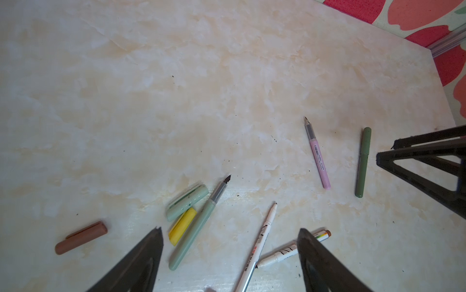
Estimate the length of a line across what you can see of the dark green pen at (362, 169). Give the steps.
Physical size: about 13.9 cm
Endpoints: (359, 197), (367, 127)
Size in the image = sqrt((367 - 359)^2 + (197 - 127)^2) = 70 px
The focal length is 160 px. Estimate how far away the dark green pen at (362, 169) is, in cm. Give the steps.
Distance = focal length * physical size / size in the image = 160 * 13.9 / 70 = 31.8 cm
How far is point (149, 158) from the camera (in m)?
0.21
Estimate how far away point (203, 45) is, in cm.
28.1
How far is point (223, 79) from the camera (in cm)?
27.6
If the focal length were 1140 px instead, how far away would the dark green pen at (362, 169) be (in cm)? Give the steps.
Distance = focal length * physical size / size in the image = 1140 * 13.9 / 70 = 226.4 cm
